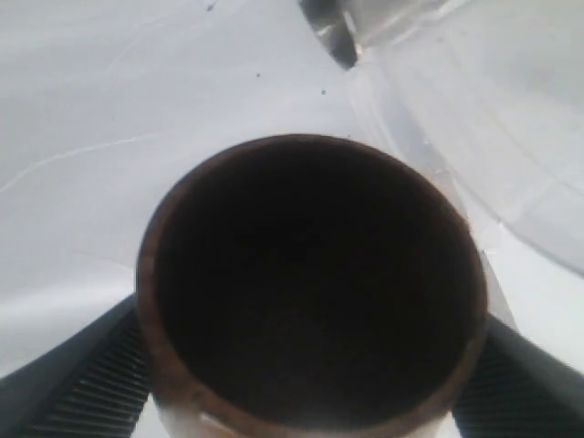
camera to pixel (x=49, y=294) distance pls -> Around 59.9 cm.
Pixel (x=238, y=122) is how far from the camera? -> Around 57.7 cm.
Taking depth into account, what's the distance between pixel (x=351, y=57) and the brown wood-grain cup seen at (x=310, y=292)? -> Around 17.1 cm.
